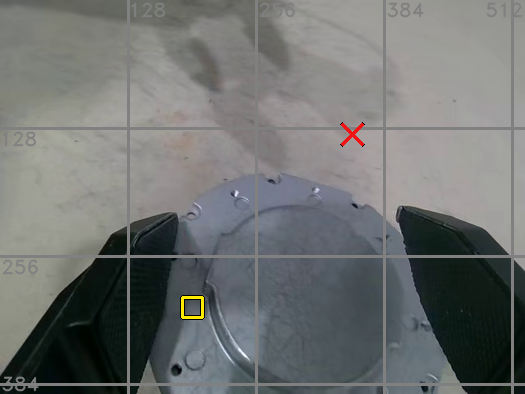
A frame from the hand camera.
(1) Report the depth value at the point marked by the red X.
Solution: ~18.0cm
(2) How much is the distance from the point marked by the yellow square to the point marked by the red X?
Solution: ~13.2cm
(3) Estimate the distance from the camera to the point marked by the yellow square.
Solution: ~8.9cm
